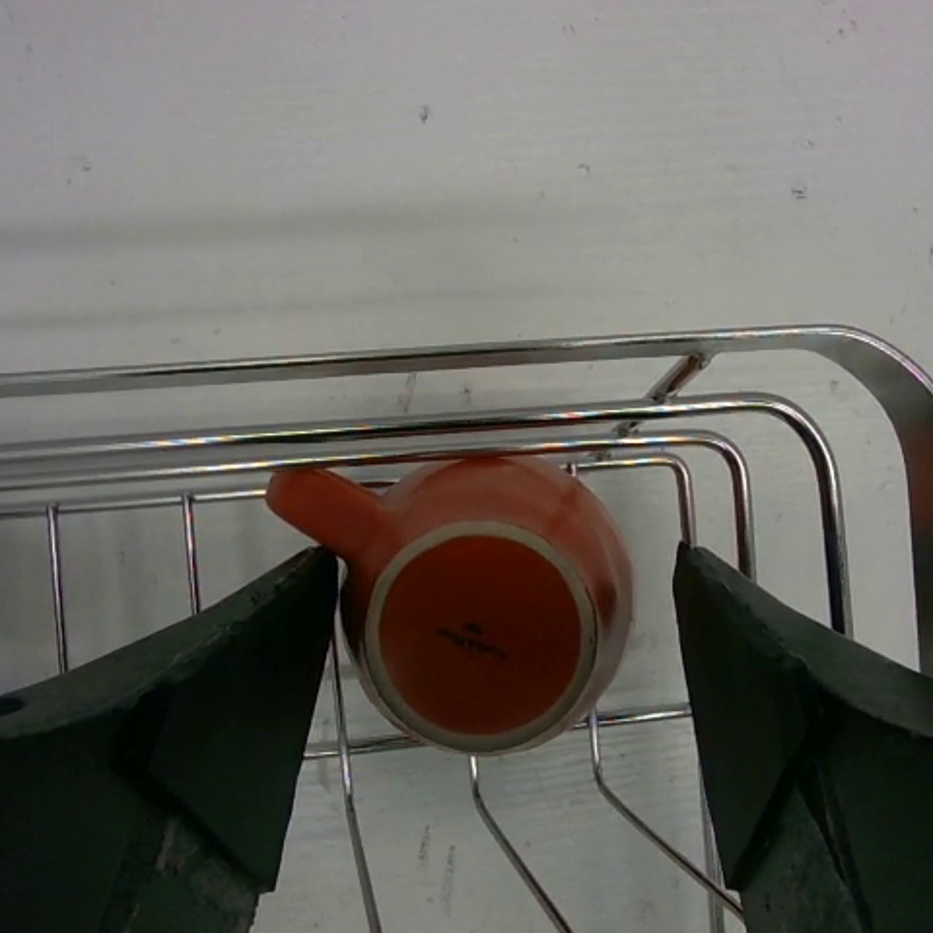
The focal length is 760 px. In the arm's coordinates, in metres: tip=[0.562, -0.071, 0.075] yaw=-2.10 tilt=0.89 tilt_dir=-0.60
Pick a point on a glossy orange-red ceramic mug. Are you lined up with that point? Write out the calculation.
Glossy orange-red ceramic mug: pixel (488, 605)
Going straight down, the gripper lands at: (499, 597)
Error right in the image ≈ -0.003 m
Error up in the image ≈ 0.001 m
Image right, in the arm's axes = (cos(yaw), sin(yaw)) = (cos(-2.10), sin(-2.10)) = (-0.505, -0.863)
Image up, in the arm's axes = (-sin(yaw), cos(yaw)) = (0.863, -0.505)
Move = error right · image right + error up · image up = -0.003 · (-0.505, -0.863) + 0.001 · (0.863, -0.505) = (0.002, 0.002) m
New position = tip + move = (0.562, -0.071) + (0.002, 0.002) = (0.564, -0.069) m
Distance to move = √(0.002² + 0.002²) = 0.003 m
Lined up (within 0.02 m)? 0.003 < 0.02, so yes
